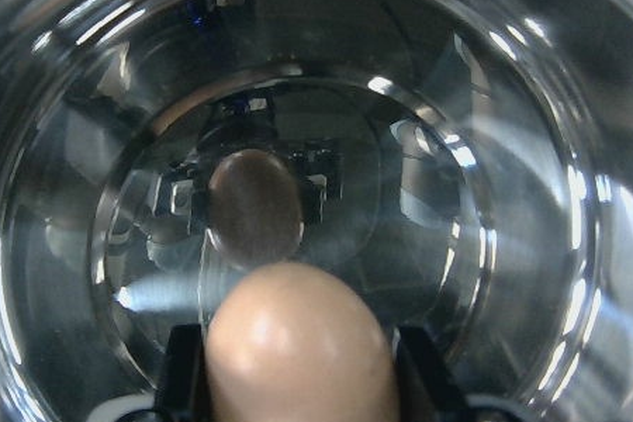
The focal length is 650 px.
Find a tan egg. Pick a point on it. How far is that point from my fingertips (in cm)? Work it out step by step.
Where the fingertips would meet: at (297, 363), depth ≈ 16.0 cm
Tan egg: at (297, 349), depth ≈ 14.1 cm
Ahead = object depth - fingertip depth = 14.1 - 16.0 = -1.9 cm
Right of the fingertips ≈ -0.1 cm
Down from the fingertips ≈ -1.0 cm
Straight-line distance = sqrt(ahead^2 + right^2 + down^2) = sqrt((-1.9)^2 + (-0.1)^2 + (-1.0)^2) = 2.1 cm
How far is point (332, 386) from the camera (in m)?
0.139
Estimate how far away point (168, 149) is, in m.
0.216
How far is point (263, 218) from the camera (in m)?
0.221
